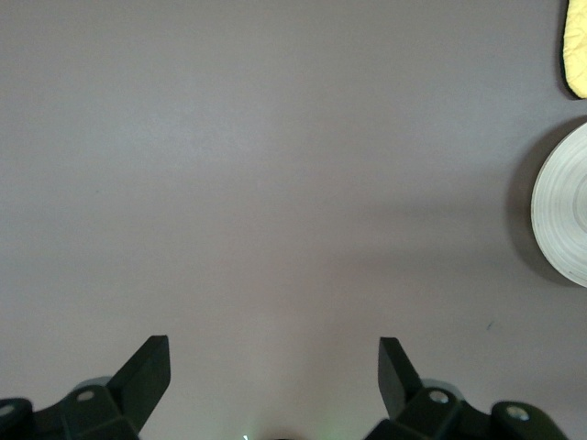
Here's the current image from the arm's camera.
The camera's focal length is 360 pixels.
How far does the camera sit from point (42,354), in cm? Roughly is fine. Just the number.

68

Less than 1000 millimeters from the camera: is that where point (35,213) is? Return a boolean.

True

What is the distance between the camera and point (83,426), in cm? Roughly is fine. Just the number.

9

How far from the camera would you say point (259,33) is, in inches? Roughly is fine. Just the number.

23

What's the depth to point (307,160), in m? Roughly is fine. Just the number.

0.61

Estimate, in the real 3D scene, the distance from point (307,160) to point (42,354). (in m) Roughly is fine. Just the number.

0.63

